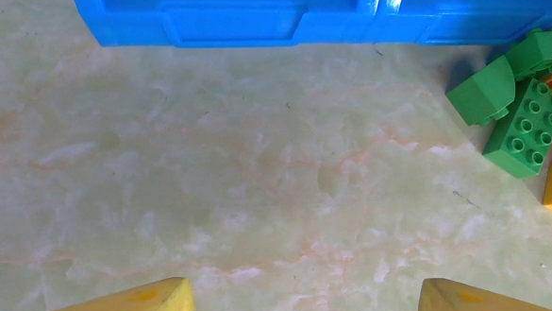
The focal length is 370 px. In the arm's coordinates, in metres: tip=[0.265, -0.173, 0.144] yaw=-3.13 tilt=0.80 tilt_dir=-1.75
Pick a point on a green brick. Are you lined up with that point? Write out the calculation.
Green brick: pixel (519, 144)
Where the gripper would land, going straight down: (262, 266)
Offset right in the image ≈ 0.164 m
Offset up in the image ≈ 0.080 m
Image right, in the arm's axes = (cos(yaw), sin(yaw)) = (cos(-3.13), sin(-3.13)) = (-1.000, -0.012)
Image up, in the arm's axes = (-sin(yaw), cos(yaw)) = (0.012, -1.000)
Move = offset right × image right + offset up × image up = 0.164 × (-1.000, -0.012) + 0.080 × (0.012, -1.000) = (-0.163, -0.082) m
Goal = tip + move = (0.265, -0.173) + (-0.163, -0.082) = (0.102, -0.255) m
Length of the move = √((-0.163)² + (-0.082)²) = 0.182 m
Lined up (within 0.02 m)? 0.182 ≥ 0.02, so no
